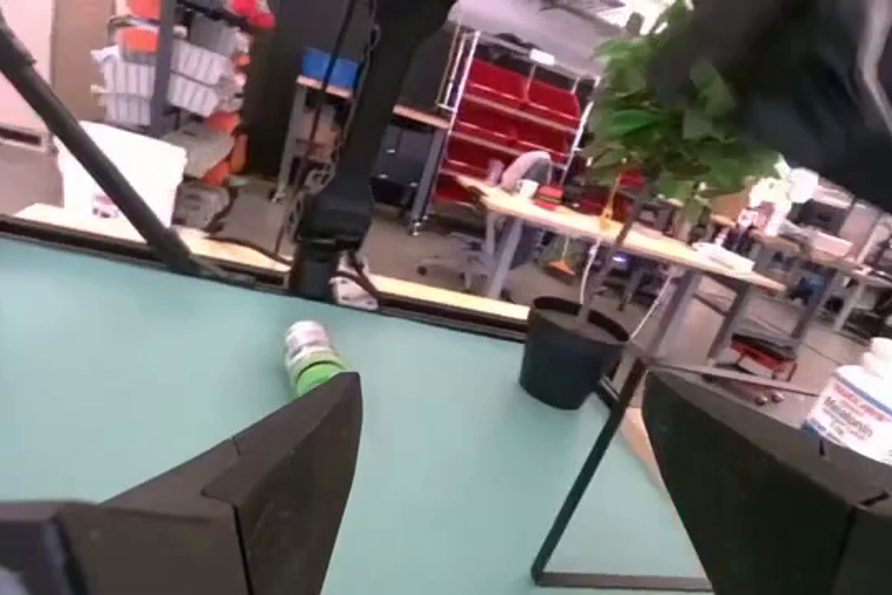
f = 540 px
fingertips to the white bottle located at (879,414), forward component along the gripper's pointing direction only in mm?
around 153 millimetres
how about the white bottle located at (879,414), up or down from the tool axis in the gripper cam?
down
am i left of the white bottle located at (879,414)
Answer yes or no.
yes
